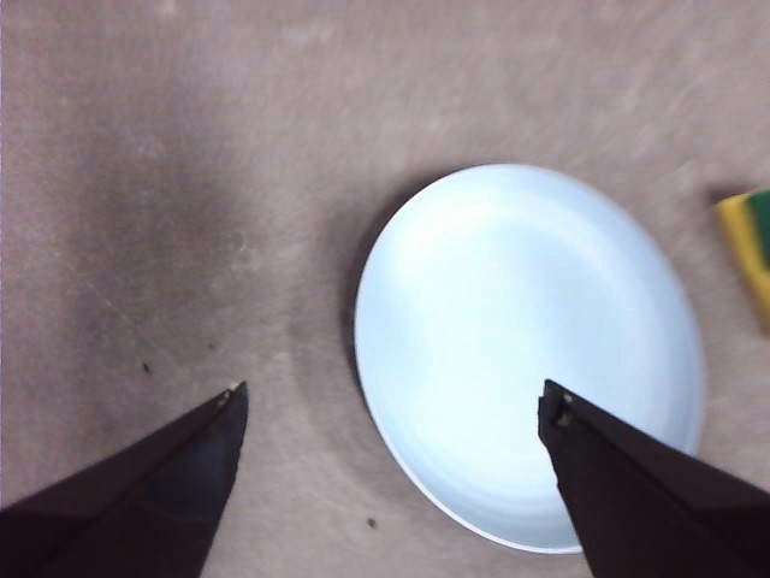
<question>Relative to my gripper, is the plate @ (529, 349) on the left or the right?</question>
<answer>right</answer>
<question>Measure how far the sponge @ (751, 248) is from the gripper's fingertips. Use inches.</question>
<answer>13.3 in</answer>
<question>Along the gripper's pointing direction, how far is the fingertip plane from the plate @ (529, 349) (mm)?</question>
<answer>156 mm</answer>
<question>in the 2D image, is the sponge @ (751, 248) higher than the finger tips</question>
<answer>yes</answer>
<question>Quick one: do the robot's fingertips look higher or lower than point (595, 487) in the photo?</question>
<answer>higher</answer>
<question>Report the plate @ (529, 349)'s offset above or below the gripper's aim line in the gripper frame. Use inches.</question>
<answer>down 2.5 in</answer>
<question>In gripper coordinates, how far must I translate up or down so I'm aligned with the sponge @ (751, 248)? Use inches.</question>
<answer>down 1.2 in</answer>
